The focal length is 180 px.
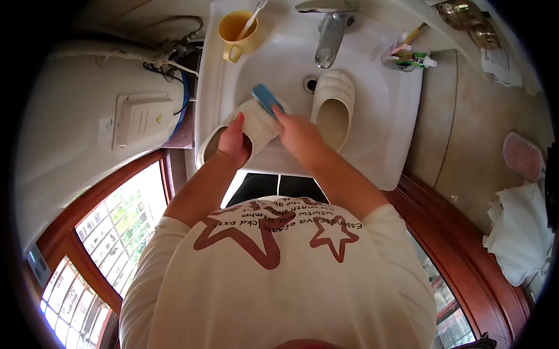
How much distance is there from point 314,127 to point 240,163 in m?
0.185

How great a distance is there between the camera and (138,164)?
2.685ft

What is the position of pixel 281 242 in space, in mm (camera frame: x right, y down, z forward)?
(-9, 77, 236)

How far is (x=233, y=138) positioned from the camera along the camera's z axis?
374 mm

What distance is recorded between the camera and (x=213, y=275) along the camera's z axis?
168 mm

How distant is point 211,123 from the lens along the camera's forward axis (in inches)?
16.31

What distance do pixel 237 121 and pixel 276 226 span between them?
0.252m

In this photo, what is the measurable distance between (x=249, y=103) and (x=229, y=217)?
298 mm

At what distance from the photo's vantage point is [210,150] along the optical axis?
395 millimetres

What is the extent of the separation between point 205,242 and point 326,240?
157 mm

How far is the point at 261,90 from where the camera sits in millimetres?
396

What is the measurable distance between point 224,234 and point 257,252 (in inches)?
2.01

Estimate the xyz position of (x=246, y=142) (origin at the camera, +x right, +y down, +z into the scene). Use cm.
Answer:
(-9.7, -10.1, 40.0)

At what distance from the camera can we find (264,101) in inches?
15.66

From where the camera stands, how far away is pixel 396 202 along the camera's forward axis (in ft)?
1.925

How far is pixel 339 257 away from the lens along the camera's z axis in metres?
0.205

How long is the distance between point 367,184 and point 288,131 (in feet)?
0.653

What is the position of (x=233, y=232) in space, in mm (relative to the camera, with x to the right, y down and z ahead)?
(-72, 61, 222)
